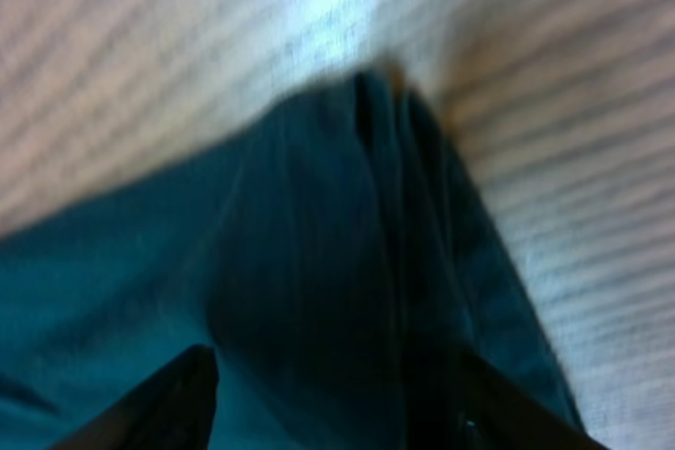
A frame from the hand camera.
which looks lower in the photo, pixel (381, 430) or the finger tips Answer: In the photo, pixel (381, 430) appears lower than the finger tips.
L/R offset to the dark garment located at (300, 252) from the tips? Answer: The side offset from the fingertips to the dark garment works out to 0.8 cm left.
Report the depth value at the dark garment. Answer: Looking through the camera, the dark garment is about 12.8 cm away.
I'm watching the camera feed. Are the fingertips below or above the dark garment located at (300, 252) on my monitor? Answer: In the photo, the fingertips are below the dark garment located at (300, 252).
